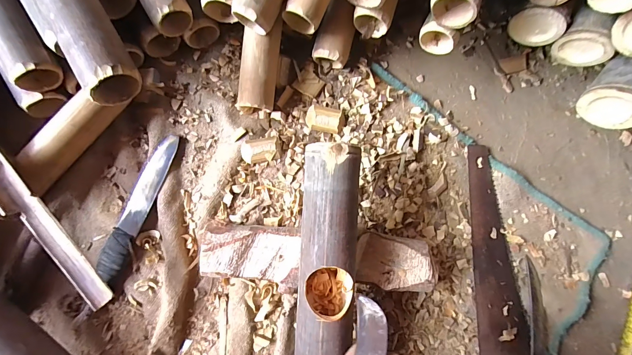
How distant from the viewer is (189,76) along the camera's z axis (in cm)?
48.2

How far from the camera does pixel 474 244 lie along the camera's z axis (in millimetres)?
499

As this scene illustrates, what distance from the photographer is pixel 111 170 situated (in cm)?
45.1

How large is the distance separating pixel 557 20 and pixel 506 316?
450mm

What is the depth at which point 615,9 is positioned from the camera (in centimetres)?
36.7

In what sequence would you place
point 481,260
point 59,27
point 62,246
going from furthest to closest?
point 481,260 > point 62,246 > point 59,27

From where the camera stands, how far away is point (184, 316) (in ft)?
1.424

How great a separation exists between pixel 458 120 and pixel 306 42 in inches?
11.60

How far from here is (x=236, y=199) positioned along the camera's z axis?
468 mm

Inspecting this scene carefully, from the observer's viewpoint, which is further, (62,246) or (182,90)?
(182,90)

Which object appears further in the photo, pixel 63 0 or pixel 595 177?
pixel 595 177

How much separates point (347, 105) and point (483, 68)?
0.872ft

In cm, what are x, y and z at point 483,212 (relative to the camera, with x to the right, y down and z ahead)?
(27.7, 5.9, 50.2)

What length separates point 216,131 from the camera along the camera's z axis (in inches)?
18.87

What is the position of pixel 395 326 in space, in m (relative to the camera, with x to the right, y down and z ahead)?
(0.122, 0.229, 0.465)

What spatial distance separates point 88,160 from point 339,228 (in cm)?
37.2

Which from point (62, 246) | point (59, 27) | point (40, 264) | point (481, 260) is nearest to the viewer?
point (59, 27)

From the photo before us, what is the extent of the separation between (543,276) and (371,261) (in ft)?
1.029

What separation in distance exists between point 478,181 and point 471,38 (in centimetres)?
26.1

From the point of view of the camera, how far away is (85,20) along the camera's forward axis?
0.324 metres

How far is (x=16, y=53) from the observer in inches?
14.42

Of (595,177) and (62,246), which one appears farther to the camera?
(595,177)

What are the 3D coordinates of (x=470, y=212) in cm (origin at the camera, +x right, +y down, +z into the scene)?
(25.7, 5.8, 50.4)
